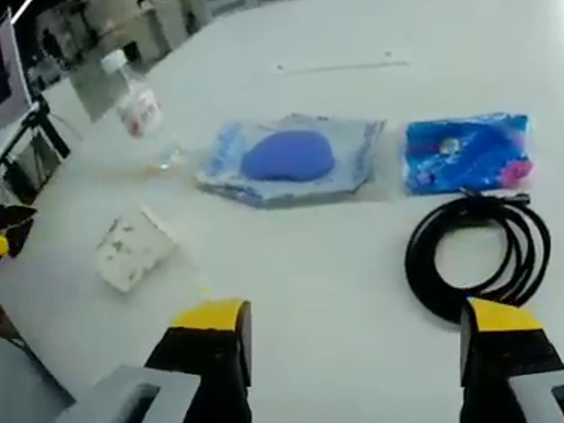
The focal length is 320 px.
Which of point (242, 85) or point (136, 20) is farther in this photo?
point (136, 20)

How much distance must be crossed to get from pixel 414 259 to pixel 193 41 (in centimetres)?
100.0

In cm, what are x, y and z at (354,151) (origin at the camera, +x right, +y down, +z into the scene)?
(7.5, -6.3, 32.2)

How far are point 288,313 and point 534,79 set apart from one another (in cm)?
43.8

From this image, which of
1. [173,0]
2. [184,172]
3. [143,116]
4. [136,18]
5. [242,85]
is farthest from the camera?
[136,18]

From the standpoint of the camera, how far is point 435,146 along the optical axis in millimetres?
279

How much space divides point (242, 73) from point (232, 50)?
0.187 metres

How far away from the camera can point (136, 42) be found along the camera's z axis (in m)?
3.757

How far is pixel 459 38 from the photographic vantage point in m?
0.439

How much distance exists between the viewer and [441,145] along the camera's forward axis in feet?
0.908

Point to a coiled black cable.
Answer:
[479,246]

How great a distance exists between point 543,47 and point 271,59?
52.5 centimetres

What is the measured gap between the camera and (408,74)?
0.404m

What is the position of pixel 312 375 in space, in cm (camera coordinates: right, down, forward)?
(1.6, 11.9, 20.8)

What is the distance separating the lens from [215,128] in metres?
0.466

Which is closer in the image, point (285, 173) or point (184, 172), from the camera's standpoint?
point (285, 173)

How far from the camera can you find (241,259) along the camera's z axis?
0.967 feet

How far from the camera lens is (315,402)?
0.194 m

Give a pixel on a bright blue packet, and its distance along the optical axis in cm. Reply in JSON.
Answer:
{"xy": [468, 152], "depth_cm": 26.3}
